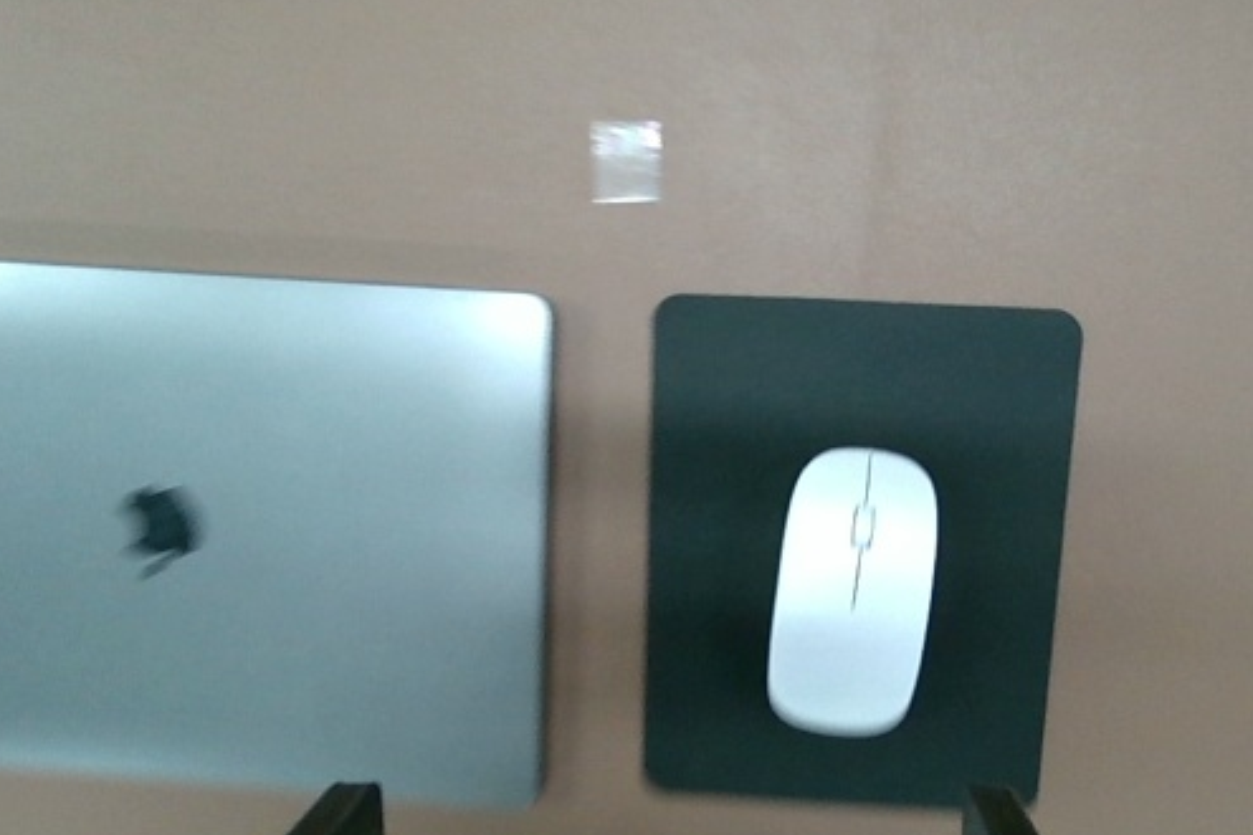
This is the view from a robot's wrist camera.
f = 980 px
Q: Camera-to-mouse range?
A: 37.7 centimetres
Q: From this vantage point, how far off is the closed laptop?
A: 38.9 centimetres
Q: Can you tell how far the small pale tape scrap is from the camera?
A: 36.7 centimetres
